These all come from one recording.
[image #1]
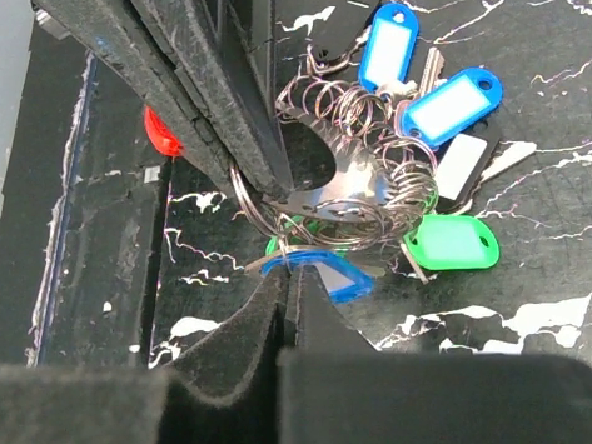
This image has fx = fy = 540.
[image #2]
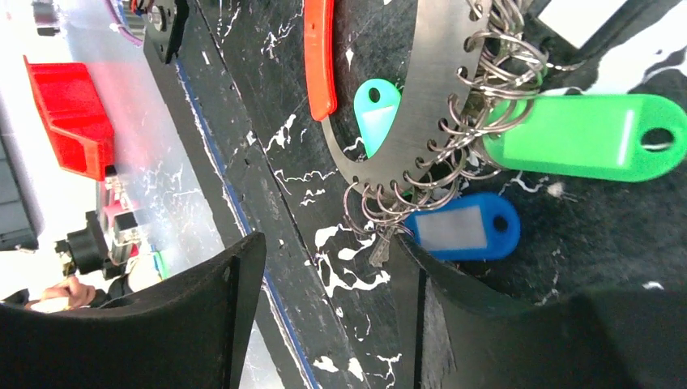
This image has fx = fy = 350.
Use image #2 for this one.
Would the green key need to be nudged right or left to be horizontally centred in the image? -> Left.
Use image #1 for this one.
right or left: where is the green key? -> Right.
